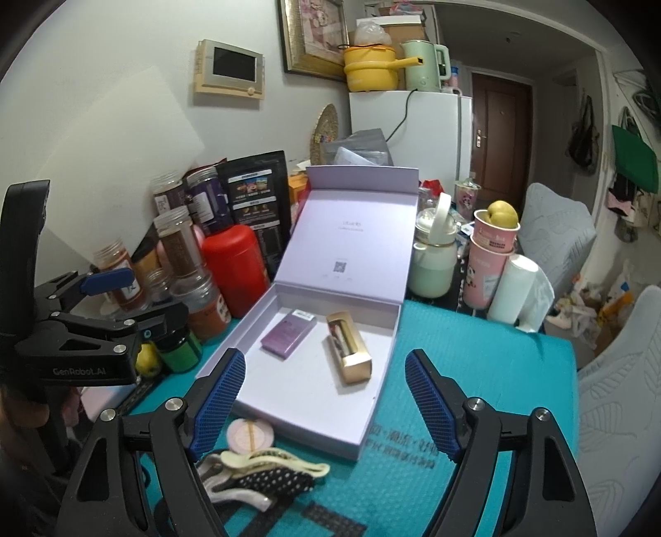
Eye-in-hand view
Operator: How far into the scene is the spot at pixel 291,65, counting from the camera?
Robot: 58.3cm.
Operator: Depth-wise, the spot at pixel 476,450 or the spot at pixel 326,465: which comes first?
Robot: The spot at pixel 476,450.
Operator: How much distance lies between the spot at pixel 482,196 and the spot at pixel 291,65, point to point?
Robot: 354.3cm.
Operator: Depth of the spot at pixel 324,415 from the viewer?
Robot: 29.3cm.
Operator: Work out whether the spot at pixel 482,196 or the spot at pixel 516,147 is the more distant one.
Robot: The spot at pixel 482,196.
